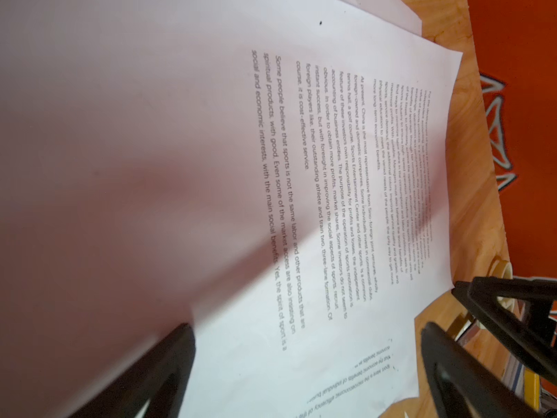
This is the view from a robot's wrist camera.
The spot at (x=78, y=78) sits three inches from the camera.
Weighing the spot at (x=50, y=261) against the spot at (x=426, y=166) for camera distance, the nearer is the spot at (x=50, y=261).
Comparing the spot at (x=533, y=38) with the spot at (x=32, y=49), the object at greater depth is the spot at (x=533, y=38).
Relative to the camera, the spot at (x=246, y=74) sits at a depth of four inches.
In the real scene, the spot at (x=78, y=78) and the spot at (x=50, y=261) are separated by two inches, point to point.
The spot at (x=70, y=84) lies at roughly three inches from the camera.
